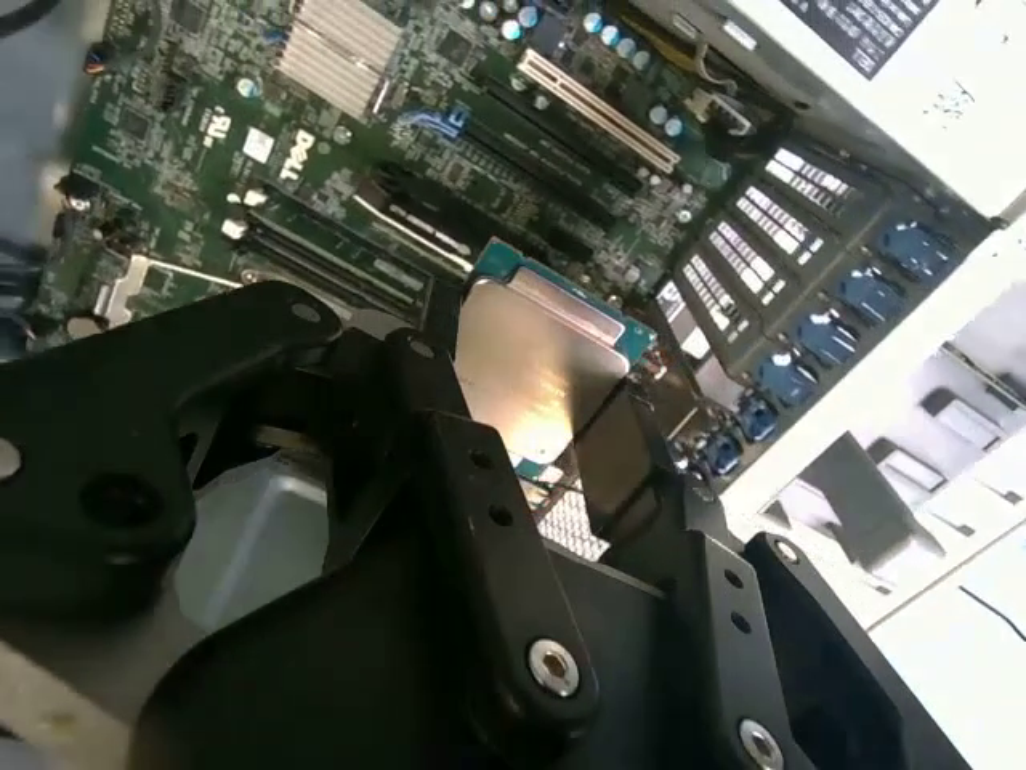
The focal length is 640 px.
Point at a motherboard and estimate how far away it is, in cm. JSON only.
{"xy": [340, 148], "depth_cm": 30.9}
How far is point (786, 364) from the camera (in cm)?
23.7
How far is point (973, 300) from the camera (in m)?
0.188
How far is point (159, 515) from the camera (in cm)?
6.2
